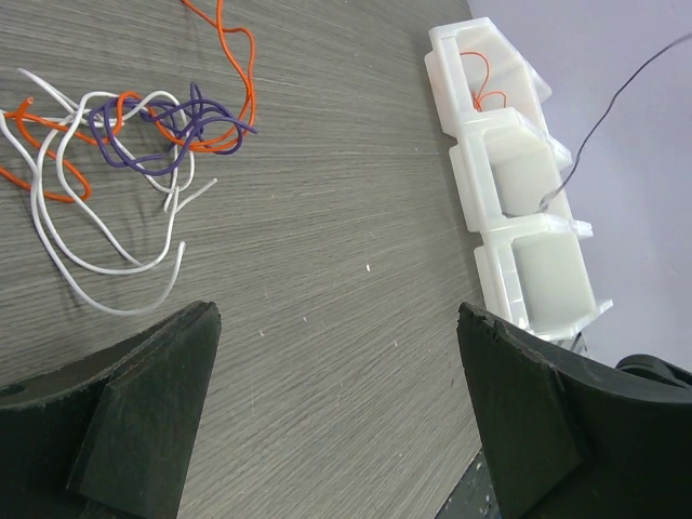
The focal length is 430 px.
the spot at pixel (629, 61) depth (from camera) (inches):
25.7
the spot at pixel (627, 150) distance from the spot at pixel (610, 135) (inches):
1.4
the spot at pixel (14, 376) compared to the spot at pixel (627, 150), nearer:
spot at pixel (14, 376)
nearest to cam (the spot at pixel (300, 248)|the spot at pixel (610, 135)):
spot at pixel (300, 248)
est. distance the spot at pixel (527, 102) to the spot at pixel (629, 61) (inches):
9.3
the spot at pixel (527, 102) or the spot at pixel (433, 318) in front:
spot at pixel (433, 318)
